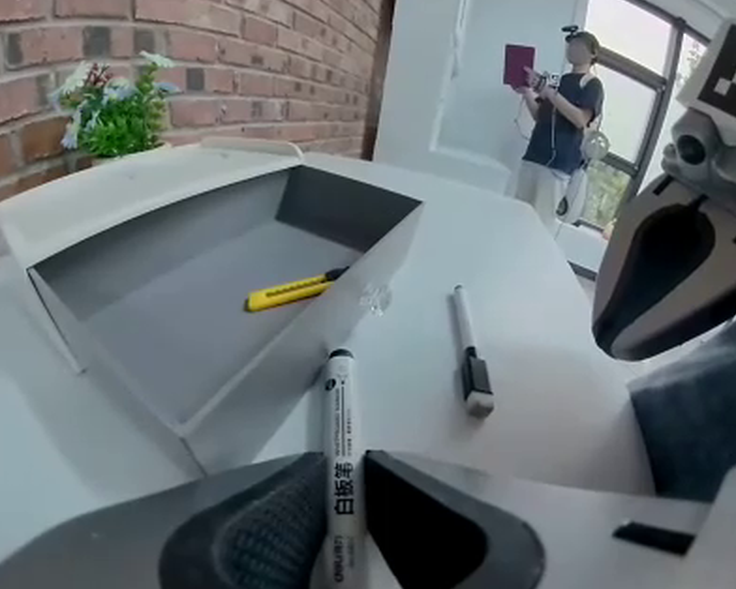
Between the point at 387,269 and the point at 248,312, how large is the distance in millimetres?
96

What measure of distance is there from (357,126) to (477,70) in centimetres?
139.7

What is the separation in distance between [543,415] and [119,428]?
217 mm

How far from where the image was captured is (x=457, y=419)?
13.1cm

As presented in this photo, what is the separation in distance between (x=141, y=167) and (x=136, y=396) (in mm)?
229

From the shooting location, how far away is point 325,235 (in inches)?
10.48

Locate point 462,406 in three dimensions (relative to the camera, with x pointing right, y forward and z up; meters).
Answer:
(0.050, 0.139, -0.057)

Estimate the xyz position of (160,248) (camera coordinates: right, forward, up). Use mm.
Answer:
(-137, 159, 33)

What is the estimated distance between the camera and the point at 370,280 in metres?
0.16

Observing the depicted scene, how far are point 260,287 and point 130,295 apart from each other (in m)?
0.09

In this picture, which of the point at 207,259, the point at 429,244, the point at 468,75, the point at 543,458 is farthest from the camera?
the point at 468,75

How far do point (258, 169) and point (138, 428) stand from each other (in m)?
0.20

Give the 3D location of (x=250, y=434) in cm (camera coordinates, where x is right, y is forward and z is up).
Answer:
(-3.9, 8.4, -4.8)

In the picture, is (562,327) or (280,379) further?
(562,327)

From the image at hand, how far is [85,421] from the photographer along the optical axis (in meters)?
0.09

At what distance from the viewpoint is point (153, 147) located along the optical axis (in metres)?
0.26

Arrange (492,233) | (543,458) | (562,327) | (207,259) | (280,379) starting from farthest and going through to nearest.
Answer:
(492,233)
(562,327)
(207,259)
(543,458)
(280,379)

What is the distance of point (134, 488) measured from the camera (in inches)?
2.85

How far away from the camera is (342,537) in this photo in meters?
0.09

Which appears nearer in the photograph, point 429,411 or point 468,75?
point 429,411

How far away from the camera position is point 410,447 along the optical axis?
0.376 ft

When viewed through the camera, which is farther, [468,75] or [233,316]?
[468,75]

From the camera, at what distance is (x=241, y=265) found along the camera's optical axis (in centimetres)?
19.9
